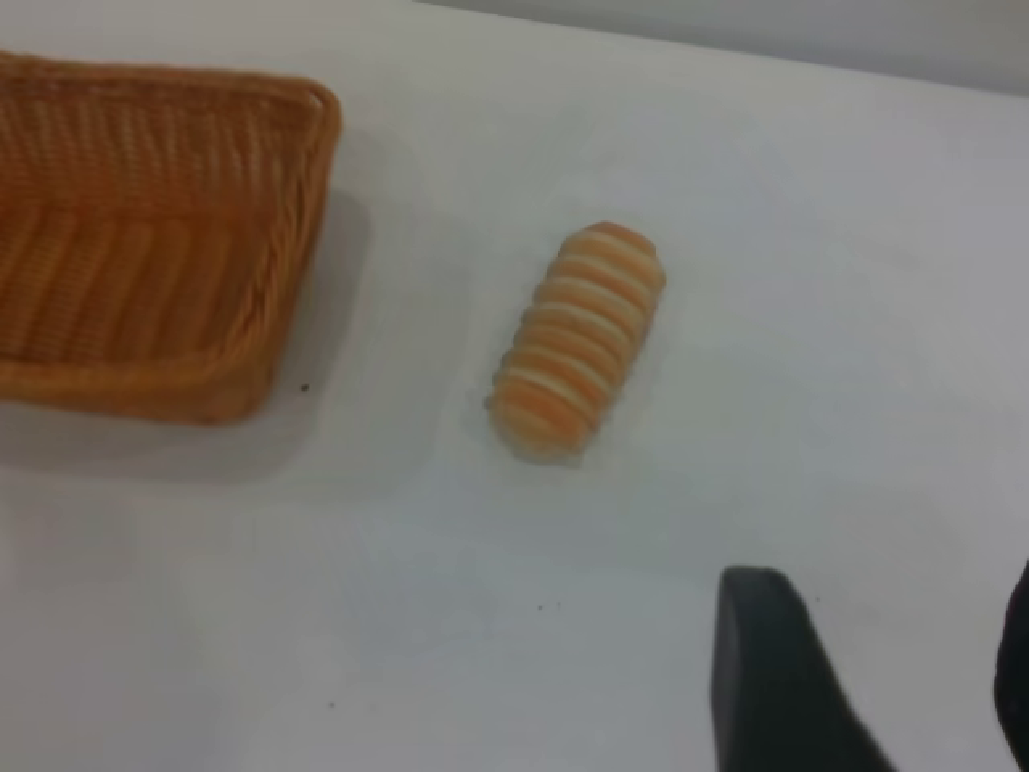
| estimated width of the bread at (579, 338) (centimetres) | 6.4 |
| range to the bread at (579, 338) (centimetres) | 49.7 |
